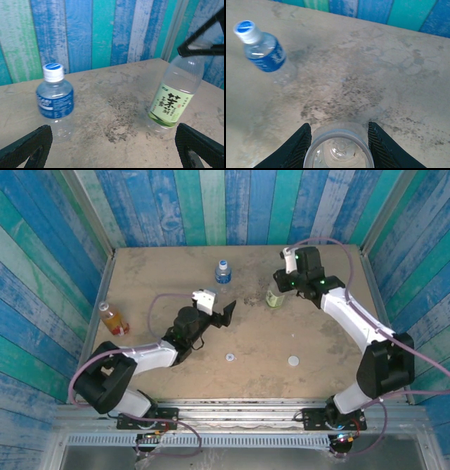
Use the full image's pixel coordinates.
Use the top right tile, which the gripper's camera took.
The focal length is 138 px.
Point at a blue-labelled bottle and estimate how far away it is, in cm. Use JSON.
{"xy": [265, 53], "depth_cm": 23.6}
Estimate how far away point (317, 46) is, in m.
0.384
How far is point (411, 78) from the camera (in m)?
0.324
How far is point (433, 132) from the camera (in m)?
0.272
